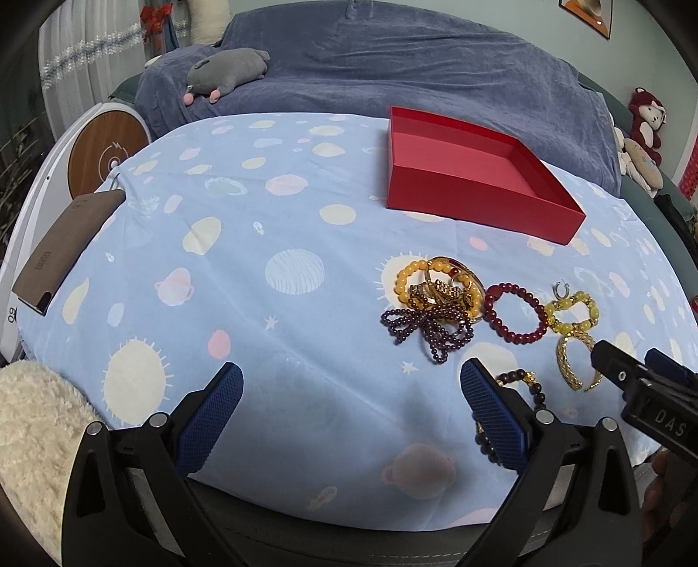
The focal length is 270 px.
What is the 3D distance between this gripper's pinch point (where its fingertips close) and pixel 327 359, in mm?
26

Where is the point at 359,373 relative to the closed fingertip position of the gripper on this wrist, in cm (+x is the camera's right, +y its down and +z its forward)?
(0.6, 1.6, 1.5)

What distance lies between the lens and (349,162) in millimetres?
316

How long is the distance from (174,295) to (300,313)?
110mm

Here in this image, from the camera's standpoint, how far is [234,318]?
0.171m

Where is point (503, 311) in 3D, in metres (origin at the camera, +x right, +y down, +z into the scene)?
(0.109, 0.020, 0.168)

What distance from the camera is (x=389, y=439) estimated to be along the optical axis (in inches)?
4.73

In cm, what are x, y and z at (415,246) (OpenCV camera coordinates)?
(5.3, -3.0, 21.1)

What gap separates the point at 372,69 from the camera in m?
0.936

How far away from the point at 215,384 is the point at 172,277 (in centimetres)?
15.9

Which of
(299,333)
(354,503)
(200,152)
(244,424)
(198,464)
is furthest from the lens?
(200,152)

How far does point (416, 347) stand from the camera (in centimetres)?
15.5

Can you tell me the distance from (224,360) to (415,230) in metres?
0.181

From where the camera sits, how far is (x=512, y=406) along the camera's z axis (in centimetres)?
6.9

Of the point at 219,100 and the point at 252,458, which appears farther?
the point at 219,100

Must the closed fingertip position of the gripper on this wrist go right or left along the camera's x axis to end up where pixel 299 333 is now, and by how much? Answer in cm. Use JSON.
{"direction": "left", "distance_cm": 3.1}

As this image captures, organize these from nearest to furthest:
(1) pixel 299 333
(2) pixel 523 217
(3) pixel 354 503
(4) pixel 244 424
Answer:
(3) pixel 354 503
(4) pixel 244 424
(1) pixel 299 333
(2) pixel 523 217

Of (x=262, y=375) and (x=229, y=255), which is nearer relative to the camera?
(x=262, y=375)

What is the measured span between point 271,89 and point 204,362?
3.548ft

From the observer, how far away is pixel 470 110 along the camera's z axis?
2.395 ft

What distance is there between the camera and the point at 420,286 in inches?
7.20

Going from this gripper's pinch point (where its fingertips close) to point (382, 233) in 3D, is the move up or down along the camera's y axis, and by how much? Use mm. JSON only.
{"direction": "up", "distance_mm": 78}

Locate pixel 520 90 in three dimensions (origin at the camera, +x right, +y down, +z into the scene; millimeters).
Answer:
(796, -899, 815)

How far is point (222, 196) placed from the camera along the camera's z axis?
0.916 feet

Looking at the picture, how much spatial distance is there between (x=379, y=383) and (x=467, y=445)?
6.2 cm

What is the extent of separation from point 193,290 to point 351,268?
0.415 ft

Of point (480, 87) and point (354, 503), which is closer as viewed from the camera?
point (354, 503)
